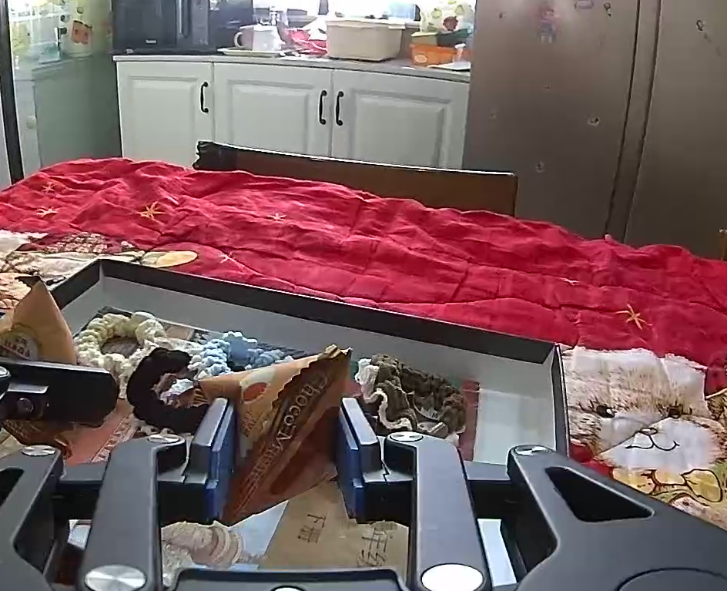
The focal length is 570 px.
distance from camera to the spot at pixel column 175, row 94 (centimetres)? A rough figure will do. Say it as you would aloud. -> one hundred ninety-two centimetres
depth from camera for the spot at pixel column 681, row 119
(in centimetres) A rough figure will do. Say it as you would aloud. -> one hundred seventeen centimetres
quick check: the spot at pixel column 585, row 77 or the spot at pixel column 473, row 354 closer to cam? -> the spot at pixel column 473, row 354
Please report the distance between the lens and the spot at pixel column 367, row 541. (in centimetres) A rough figure will do. Say it as you would aloud. -> twenty-four centimetres
Okay, the spot at pixel column 490, row 38 versus the spot at pixel column 356, row 145: which one's closer to the camera? -> the spot at pixel column 490, row 38
